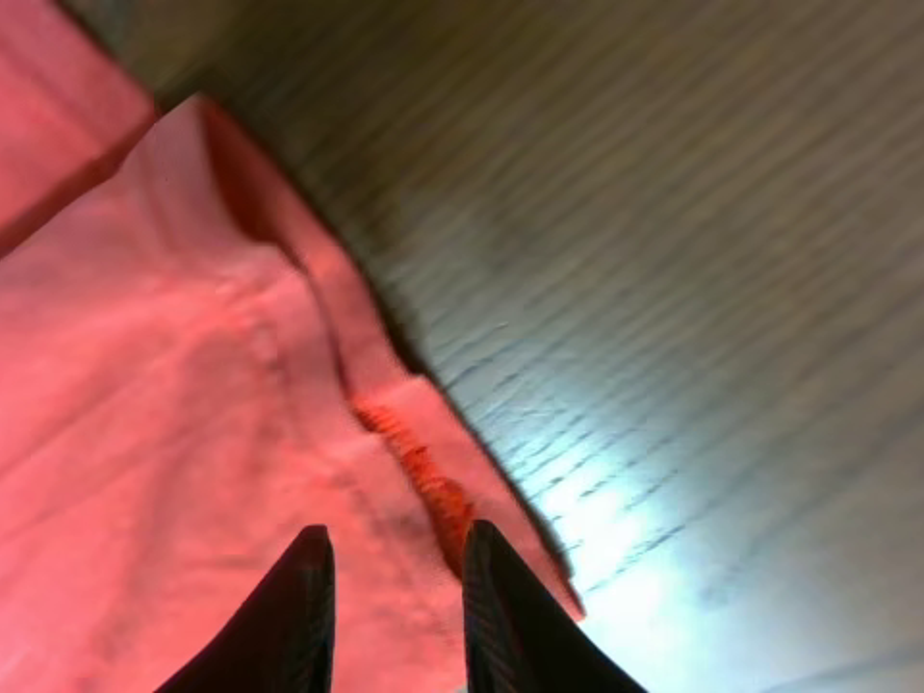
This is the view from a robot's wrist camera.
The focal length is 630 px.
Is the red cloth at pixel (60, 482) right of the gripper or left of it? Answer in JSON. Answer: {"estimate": "left"}
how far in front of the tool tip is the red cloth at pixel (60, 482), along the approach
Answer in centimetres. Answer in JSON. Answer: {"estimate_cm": 5.5}
